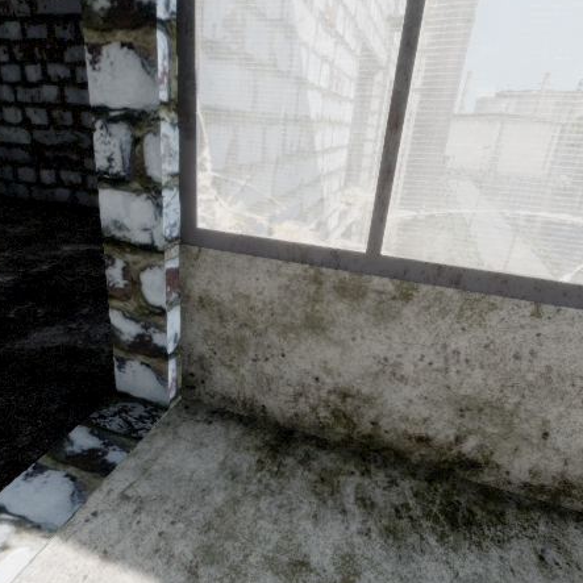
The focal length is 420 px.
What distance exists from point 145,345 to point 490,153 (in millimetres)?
76023

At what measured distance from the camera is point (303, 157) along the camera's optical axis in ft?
11.5

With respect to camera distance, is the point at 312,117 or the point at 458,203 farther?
the point at 458,203

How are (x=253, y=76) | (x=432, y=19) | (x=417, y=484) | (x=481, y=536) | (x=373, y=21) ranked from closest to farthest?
(x=481, y=536)
(x=417, y=484)
(x=253, y=76)
(x=373, y=21)
(x=432, y=19)

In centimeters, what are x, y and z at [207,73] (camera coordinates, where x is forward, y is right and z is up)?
(175, -36, 91)

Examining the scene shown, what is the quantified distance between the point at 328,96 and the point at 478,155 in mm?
72999

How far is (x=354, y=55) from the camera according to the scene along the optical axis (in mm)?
4843

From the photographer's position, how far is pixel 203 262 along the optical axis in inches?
69.3

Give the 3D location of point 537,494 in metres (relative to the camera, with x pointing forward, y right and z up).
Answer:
(1.70, 0.94, -0.79)

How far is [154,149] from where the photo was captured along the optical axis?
1526 millimetres

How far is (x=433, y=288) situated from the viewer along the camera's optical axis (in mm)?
1541

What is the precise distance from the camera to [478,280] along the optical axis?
1489mm

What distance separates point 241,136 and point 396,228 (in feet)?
20.4

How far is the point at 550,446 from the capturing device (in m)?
1.62

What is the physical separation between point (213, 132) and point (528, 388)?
1.63 metres

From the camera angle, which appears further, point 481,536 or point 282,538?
point 481,536

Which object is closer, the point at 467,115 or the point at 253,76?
the point at 253,76

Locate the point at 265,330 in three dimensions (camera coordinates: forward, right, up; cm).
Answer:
(179, -12, -17)

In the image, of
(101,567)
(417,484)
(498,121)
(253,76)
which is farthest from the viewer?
(498,121)

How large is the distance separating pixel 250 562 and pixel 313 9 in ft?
11.0

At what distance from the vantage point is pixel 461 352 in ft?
5.22

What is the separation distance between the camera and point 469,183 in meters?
55.5

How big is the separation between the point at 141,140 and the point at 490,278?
1324mm
